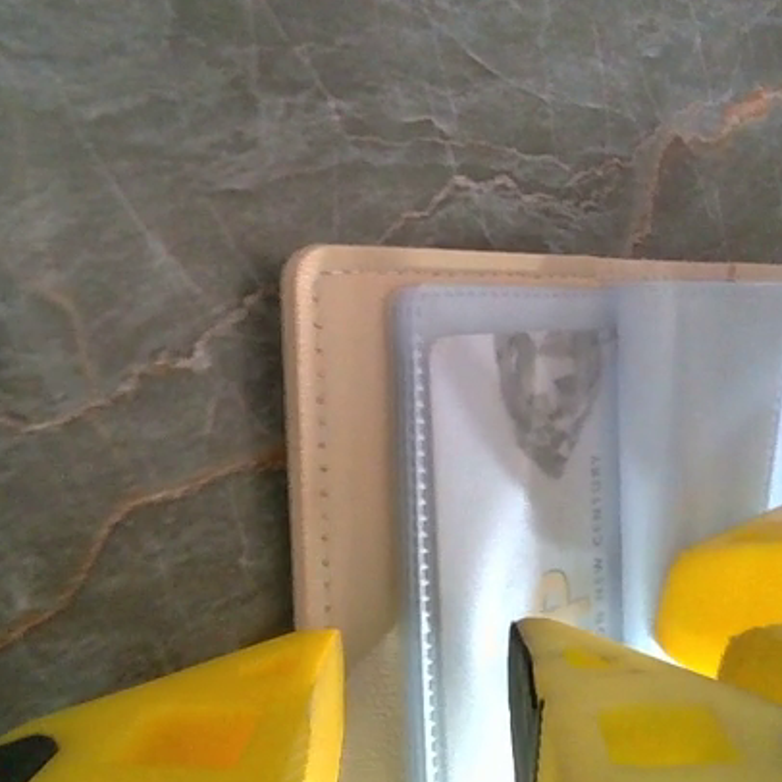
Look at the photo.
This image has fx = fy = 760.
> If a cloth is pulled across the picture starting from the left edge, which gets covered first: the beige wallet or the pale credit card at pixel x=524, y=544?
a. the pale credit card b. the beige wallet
b. the beige wallet
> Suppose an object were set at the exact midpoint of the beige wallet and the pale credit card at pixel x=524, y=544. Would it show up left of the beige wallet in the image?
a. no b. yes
a. no
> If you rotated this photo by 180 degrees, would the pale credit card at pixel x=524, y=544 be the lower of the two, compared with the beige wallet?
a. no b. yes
a. no
